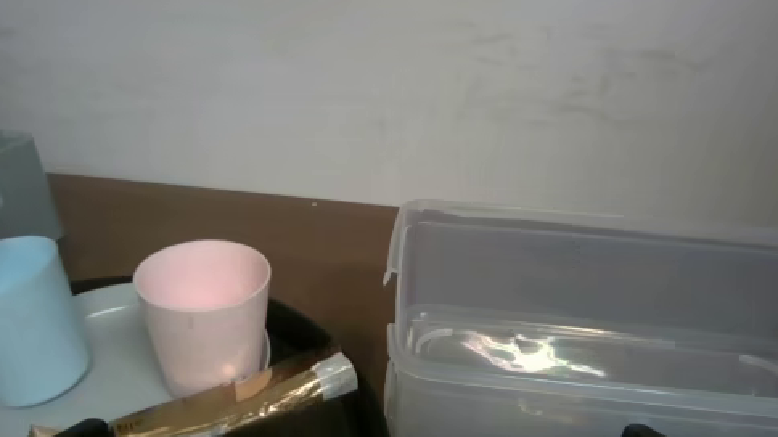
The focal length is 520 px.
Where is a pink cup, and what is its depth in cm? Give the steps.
Location: (203, 280)
Edges: (192, 241), (233, 380)
Size in the image = √((233 − 192)² + (380 − 241)²) = 145 px
Real size ≈ 9.1 cm
Distance from the camera = focal length × real size / size in the image = 520 × 9.1 / 145 = 32.6 cm
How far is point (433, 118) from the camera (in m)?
0.574
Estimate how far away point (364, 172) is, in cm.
61.6
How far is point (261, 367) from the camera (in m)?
0.327
